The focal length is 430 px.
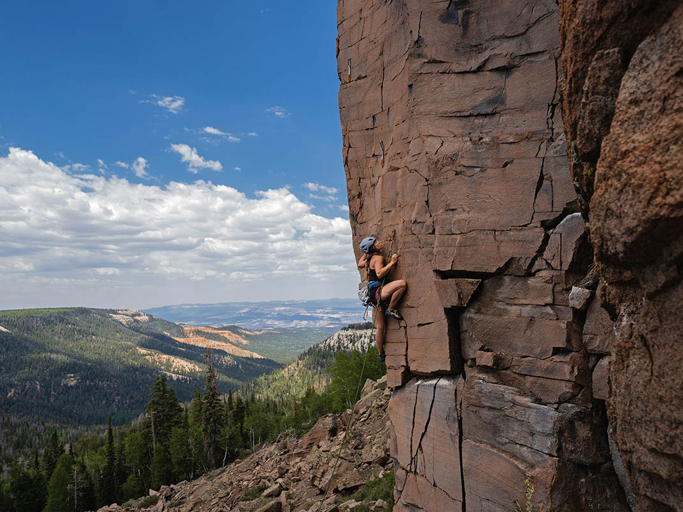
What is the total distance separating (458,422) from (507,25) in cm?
831

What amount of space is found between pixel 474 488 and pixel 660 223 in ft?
23.0

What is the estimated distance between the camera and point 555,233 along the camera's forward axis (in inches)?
323

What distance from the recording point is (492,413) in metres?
8.49

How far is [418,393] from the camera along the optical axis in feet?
32.1

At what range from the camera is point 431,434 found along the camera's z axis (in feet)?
31.1

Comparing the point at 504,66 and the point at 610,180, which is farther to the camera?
the point at 504,66

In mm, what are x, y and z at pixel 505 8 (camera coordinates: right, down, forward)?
(3403, -5138, 8958)

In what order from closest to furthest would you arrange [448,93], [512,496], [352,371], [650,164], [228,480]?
[650,164] → [512,496] → [448,93] → [228,480] → [352,371]

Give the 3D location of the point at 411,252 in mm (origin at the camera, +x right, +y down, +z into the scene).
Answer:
(1625, -82, 9905)

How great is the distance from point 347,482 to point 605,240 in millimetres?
14331

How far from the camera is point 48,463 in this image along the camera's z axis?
62146mm

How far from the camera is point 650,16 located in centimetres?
369

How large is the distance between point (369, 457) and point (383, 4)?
15486mm

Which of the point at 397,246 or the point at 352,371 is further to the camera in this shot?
the point at 352,371

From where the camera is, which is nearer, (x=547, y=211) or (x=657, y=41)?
(x=657, y=41)

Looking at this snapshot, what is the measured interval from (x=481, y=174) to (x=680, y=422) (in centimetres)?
614

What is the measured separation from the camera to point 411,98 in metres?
9.80

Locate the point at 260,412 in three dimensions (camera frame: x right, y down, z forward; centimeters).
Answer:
(-1359, 2617, 7129)

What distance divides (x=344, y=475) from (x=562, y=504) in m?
10.2

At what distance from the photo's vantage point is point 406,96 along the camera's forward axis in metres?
9.94

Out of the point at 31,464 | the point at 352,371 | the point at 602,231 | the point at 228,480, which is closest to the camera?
the point at 602,231

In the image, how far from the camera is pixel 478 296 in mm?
9120
